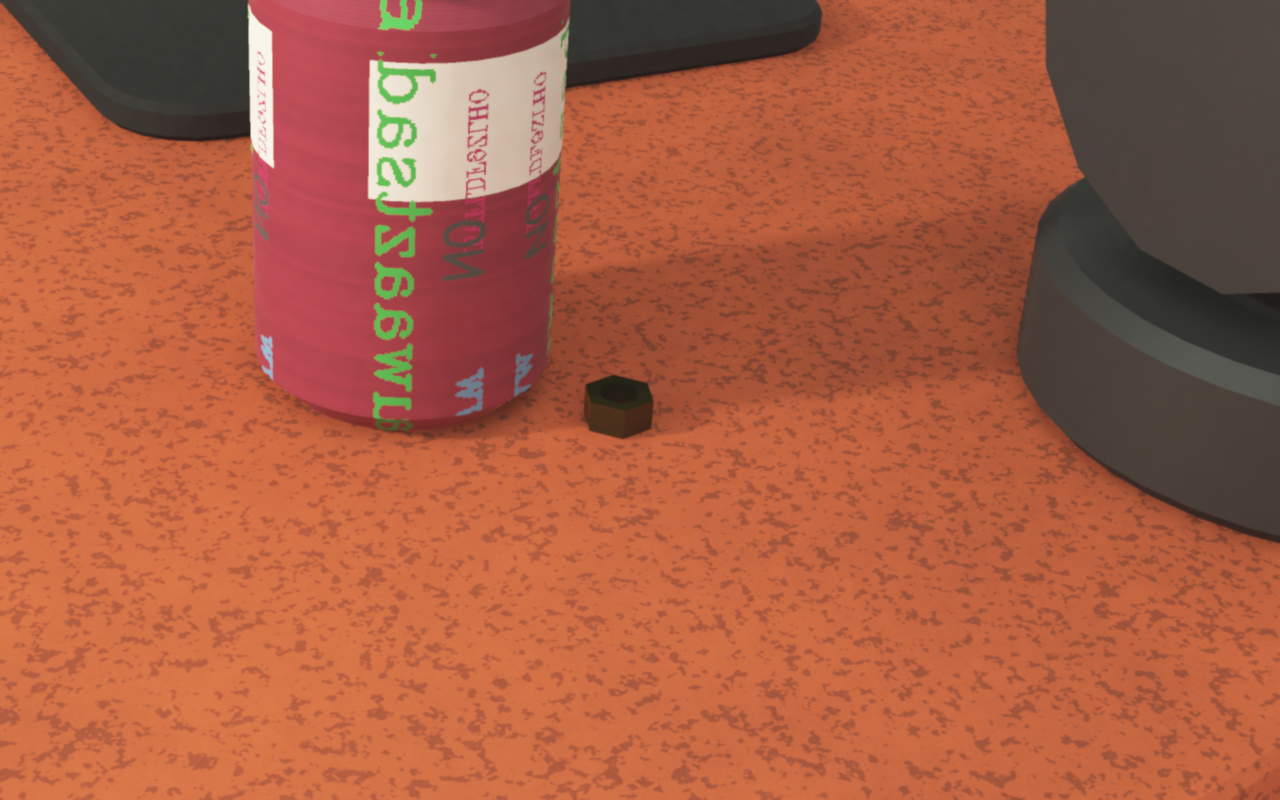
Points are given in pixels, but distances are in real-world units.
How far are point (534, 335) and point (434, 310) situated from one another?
1.09 inches

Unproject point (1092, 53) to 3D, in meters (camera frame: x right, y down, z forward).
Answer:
(0.089, -0.068, 0.422)

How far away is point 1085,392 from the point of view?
1.410ft

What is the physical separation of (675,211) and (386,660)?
19.5cm

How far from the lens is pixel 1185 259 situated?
41.3 centimetres

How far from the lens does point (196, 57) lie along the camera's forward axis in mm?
565

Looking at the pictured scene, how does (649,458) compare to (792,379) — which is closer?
(649,458)

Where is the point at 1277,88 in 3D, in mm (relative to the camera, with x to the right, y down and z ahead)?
(114, -56, 385)

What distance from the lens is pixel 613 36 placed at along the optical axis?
602 mm

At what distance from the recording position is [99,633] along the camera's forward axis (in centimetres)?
36.3

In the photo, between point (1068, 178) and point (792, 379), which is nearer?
point (792, 379)

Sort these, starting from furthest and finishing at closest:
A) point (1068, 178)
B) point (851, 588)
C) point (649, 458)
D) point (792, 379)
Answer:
1. point (1068, 178)
2. point (792, 379)
3. point (649, 458)
4. point (851, 588)

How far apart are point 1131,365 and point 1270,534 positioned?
0.136 ft

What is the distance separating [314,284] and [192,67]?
0.564 ft

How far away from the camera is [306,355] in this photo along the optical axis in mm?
418

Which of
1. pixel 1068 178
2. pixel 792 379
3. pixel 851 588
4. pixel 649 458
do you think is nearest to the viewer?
pixel 851 588

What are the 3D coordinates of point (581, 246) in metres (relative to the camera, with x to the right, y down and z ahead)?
(-0.014, -0.036, 0.507)

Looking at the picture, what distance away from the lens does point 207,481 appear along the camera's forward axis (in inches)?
16.01

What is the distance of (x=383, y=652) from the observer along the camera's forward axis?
0.365 metres

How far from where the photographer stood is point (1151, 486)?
0.421 metres

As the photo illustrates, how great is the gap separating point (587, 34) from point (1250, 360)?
0.834ft
